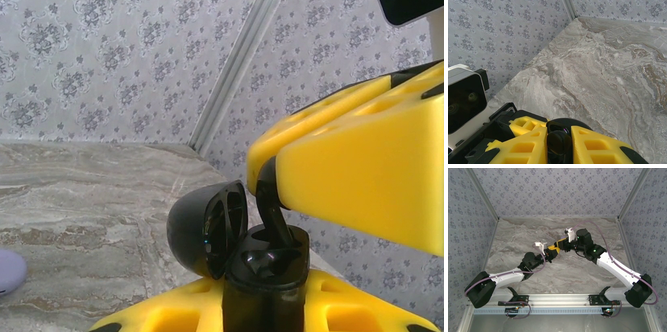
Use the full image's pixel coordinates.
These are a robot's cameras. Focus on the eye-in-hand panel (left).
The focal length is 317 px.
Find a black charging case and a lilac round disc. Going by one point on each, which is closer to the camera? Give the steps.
Black charging case: pixel (266, 318), depth: about 7.1 cm
Lilac round disc: pixel (8, 270), depth: about 29.5 cm
Comparison: 7.1 < 29.5
Closer to the camera: black charging case
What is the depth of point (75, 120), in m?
0.586
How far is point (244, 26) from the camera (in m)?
0.781
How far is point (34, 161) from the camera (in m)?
0.472
